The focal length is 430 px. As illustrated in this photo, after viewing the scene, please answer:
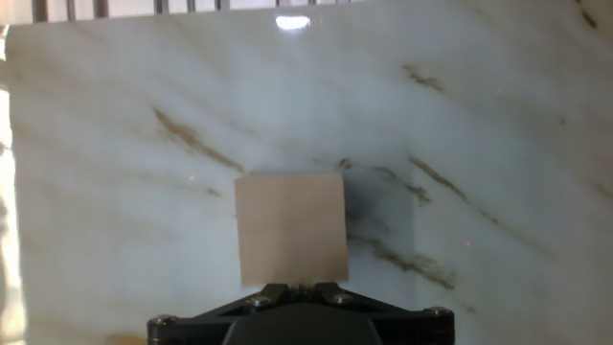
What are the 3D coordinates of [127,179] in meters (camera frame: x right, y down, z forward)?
(-0.097, 0.006, 0.231)

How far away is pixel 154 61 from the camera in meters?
0.229

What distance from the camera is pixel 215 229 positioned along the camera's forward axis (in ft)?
0.758

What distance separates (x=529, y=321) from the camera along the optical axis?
0.760 ft

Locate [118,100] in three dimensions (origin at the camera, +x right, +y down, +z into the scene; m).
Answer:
(-0.101, -0.036, 0.230)

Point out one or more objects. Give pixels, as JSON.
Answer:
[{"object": "block", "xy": [291, 228]}]

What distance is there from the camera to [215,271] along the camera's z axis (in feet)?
0.760

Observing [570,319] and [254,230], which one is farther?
[570,319]

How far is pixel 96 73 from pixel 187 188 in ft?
0.253

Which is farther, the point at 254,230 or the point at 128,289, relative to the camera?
the point at 128,289

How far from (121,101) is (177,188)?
55 mm

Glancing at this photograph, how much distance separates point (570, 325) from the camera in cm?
23.1

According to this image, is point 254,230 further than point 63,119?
No

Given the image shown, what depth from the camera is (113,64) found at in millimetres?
229

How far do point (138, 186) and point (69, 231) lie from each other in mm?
44

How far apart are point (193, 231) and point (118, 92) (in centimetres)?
8.4

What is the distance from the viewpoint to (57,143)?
0.231 meters

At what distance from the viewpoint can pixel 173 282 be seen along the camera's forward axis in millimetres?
232
